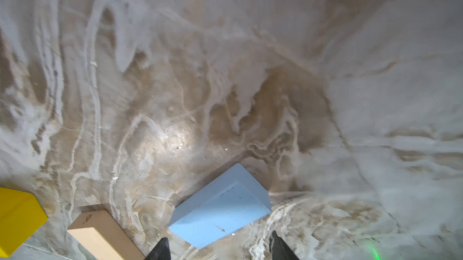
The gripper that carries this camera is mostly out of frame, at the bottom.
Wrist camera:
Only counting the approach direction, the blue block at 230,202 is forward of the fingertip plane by 7 mm.
